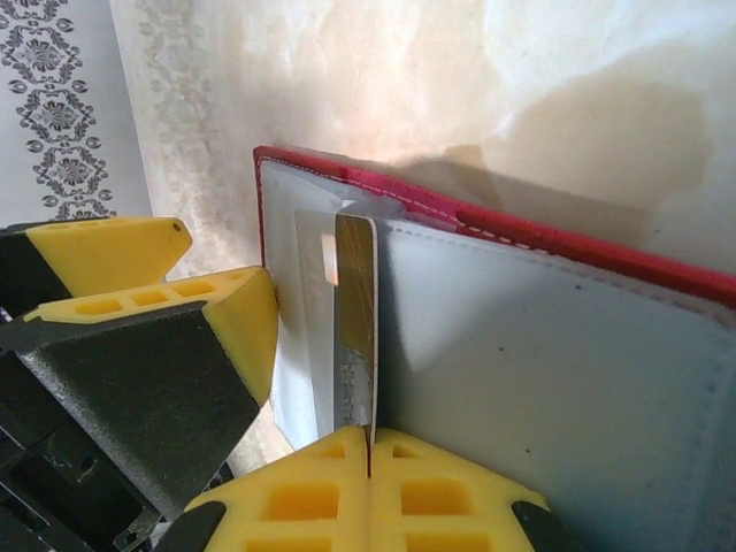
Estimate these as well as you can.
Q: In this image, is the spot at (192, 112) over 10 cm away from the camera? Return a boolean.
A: true
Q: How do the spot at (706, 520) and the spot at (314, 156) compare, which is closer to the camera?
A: the spot at (706, 520)
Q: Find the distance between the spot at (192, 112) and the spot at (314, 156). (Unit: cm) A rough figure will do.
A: about 15 cm
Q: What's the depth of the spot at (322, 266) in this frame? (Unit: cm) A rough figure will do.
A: about 11 cm
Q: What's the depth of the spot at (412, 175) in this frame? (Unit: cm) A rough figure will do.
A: about 9 cm
